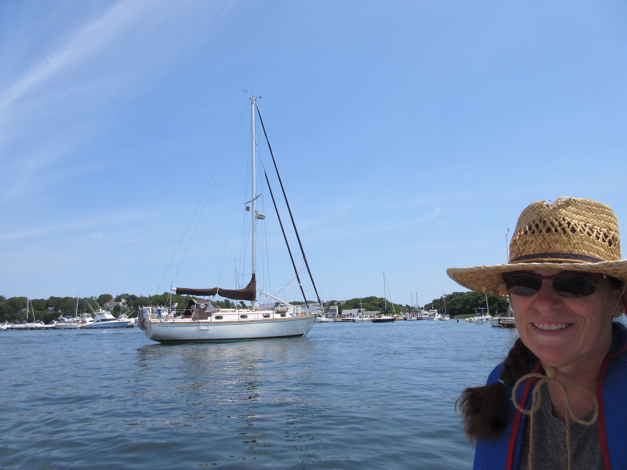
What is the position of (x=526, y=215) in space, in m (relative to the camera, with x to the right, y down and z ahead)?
(0.81, -0.07, 1.55)

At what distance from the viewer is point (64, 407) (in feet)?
29.3

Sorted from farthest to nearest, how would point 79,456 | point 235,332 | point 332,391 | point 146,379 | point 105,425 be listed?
point 235,332 → point 146,379 → point 332,391 → point 105,425 → point 79,456

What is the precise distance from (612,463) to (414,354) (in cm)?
1845

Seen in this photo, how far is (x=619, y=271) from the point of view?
1.37m

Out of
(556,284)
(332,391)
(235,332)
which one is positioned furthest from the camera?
(235,332)

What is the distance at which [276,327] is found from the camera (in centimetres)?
2752

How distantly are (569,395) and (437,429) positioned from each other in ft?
18.4

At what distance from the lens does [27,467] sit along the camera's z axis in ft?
17.6

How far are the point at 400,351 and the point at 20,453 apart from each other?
57.4ft

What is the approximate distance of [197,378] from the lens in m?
12.3

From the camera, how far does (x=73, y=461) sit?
555cm

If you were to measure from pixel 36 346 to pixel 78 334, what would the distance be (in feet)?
88.8

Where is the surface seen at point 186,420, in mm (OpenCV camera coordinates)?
(-2326, 3404, 7445)

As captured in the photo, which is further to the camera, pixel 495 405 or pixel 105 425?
pixel 105 425

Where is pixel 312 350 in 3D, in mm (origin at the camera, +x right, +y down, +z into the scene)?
(-39, 5938, 20922)

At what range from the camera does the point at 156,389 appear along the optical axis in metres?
10.9

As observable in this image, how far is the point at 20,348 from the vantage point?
99.5 feet

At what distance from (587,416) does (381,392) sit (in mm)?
8472

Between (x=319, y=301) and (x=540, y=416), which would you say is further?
(x=319, y=301)

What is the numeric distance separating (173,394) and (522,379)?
396 inches

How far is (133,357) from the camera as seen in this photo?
797 inches

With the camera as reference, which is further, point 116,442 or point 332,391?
point 332,391
